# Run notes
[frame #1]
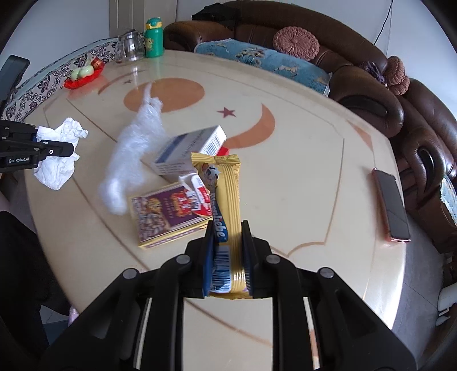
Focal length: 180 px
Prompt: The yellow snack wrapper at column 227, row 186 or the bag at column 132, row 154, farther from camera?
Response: bag

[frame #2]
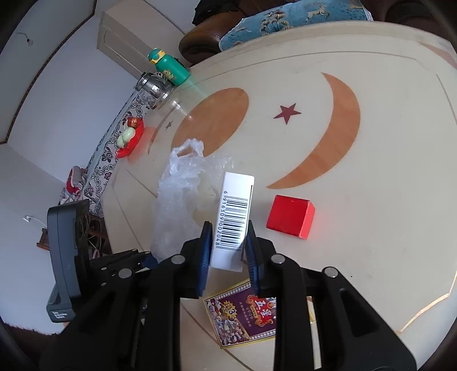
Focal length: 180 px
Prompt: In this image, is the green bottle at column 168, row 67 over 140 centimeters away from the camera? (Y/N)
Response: N

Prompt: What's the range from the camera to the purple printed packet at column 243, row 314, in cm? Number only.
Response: 11.8

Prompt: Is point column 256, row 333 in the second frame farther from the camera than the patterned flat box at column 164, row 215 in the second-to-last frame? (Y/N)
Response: N

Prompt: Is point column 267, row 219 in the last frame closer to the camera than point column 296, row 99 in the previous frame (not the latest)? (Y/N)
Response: Y

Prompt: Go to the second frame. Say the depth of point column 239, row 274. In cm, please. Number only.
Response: 16.1

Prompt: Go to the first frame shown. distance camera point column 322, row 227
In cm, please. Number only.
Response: 20.8

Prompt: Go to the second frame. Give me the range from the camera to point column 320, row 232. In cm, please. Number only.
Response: 13.3

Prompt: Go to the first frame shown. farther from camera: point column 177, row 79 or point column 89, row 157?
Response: point column 177, row 79

